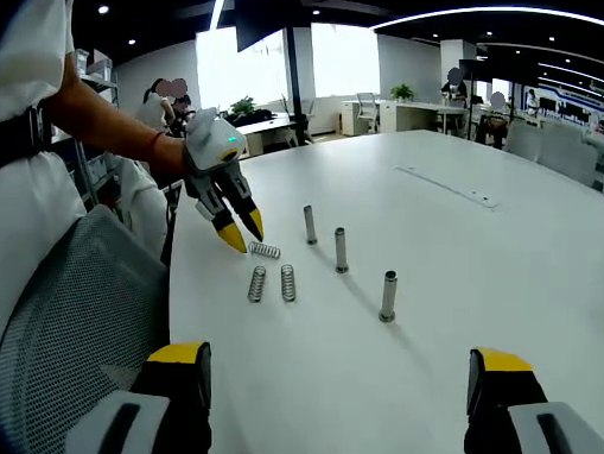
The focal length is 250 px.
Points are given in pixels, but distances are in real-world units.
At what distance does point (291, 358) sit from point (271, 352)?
0.070 ft

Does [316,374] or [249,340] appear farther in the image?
[249,340]

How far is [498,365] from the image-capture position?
66mm

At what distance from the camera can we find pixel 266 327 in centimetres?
25.1

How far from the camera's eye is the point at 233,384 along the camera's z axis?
194 millimetres

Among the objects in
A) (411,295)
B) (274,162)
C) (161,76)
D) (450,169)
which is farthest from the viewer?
(161,76)

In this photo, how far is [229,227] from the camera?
1.133 ft

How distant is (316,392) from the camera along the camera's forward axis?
18.1 cm

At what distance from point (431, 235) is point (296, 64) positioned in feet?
3.32

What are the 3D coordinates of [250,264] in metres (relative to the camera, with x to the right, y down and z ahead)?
(-0.073, 0.053, 0.351)

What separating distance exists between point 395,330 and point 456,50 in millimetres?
6735

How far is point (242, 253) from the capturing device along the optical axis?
377 millimetres

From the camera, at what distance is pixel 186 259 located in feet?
1.25

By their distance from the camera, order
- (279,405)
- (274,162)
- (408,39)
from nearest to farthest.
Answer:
(279,405) < (274,162) < (408,39)

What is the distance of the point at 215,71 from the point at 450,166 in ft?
14.55

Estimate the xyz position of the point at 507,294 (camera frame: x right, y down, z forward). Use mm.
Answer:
(245, 82, 222)

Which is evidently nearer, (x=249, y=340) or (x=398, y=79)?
(x=249, y=340)

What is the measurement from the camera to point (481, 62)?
2.31 metres

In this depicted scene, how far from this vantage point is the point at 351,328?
0.23m

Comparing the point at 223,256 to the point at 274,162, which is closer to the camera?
the point at 223,256

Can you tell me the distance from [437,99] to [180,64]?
19.777 feet

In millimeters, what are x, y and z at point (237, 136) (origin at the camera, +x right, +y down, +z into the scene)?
(-86, -118, 310)

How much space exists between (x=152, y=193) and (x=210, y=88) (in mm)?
3771
